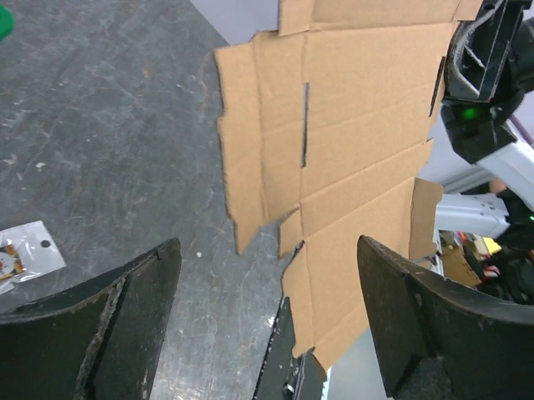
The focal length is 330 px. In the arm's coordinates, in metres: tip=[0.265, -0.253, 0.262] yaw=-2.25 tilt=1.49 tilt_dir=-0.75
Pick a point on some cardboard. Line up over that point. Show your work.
Cardboard: pixel (330, 95)
Where the gripper would land: (98, 336)
Gap right in the image: about 0.000 m
Gap up in the image: about 0.059 m
Image right, in the arm's axes = (cos(yaw), sin(yaw)) = (cos(-2.25), sin(-2.25)) = (-0.628, -0.778)
Image up, in the arm's axes = (-sin(yaw), cos(yaw)) = (0.778, -0.628)
Move = gap right * image right + gap up * image up = 0.000 * (-0.628, -0.778) + 0.059 * (0.778, -0.628) = (0.046, -0.037) m
New position = tip + move = (0.265, -0.253) + (0.046, -0.037) = (0.311, -0.290) m
Length of the move = sqrt(0.046^2 + (-0.037)^2) = 0.059 m
Already lined up (within 0.02 m)? 0.059 >= 0.02, so no
